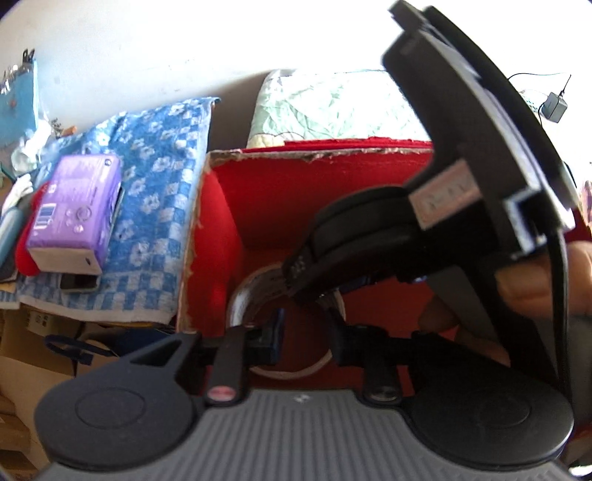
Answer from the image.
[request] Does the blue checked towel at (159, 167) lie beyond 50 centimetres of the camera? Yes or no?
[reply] no
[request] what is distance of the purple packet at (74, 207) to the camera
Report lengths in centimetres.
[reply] About 22.0 centimetres.
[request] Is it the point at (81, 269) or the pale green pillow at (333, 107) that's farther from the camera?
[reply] the pale green pillow at (333, 107)
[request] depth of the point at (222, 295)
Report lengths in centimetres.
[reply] About 17.1 centimetres.
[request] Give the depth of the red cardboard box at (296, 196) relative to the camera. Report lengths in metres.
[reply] I'd estimate 0.193 metres.
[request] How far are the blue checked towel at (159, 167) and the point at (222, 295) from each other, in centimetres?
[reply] I get 28.2 centimetres.
